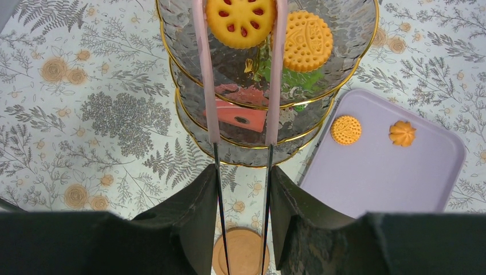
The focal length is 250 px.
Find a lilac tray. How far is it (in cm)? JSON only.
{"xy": [378, 172], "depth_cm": 40.5}
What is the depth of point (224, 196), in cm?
40.1
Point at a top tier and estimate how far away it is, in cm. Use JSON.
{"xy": [350, 23], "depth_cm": 18.4}
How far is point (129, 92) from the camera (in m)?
0.42
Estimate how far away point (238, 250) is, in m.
0.39
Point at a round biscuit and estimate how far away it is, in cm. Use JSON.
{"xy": [347, 129], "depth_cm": 40.1}
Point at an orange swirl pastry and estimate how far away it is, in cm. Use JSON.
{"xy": [402, 133], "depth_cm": 40.0}
